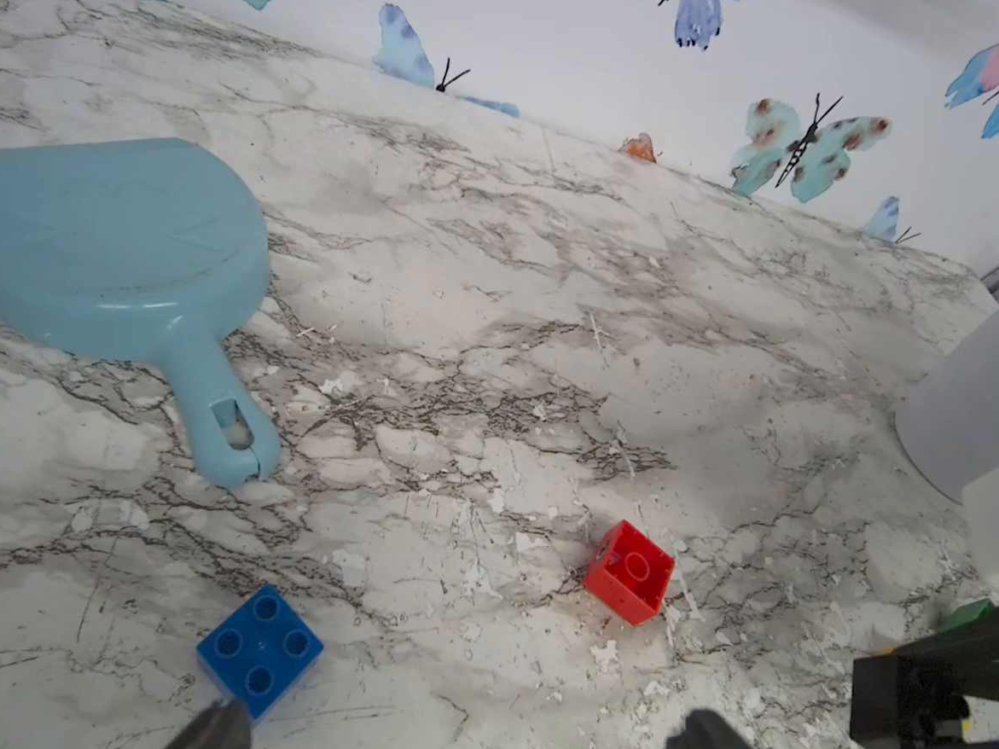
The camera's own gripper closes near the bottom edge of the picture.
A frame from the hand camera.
| closer object to fingertips the pale blue scoop vs the small blue brick | small blue brick |
